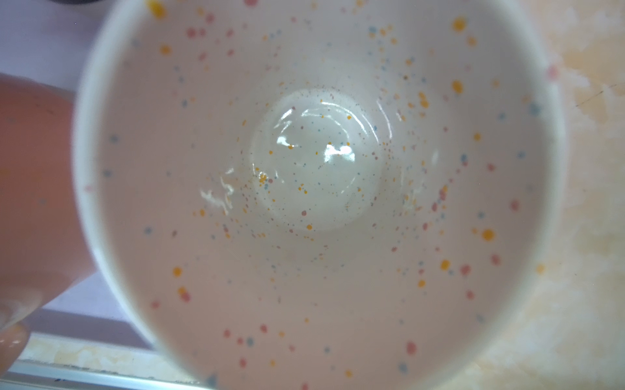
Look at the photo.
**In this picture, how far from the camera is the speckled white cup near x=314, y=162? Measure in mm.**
123

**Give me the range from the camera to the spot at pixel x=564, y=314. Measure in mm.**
161

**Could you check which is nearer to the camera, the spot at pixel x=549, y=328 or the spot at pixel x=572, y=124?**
spot at pixel x=572, y=124

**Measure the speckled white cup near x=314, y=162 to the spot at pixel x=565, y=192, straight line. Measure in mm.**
168

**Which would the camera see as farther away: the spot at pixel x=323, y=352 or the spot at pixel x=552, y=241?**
spot at pixel x=552, y=241

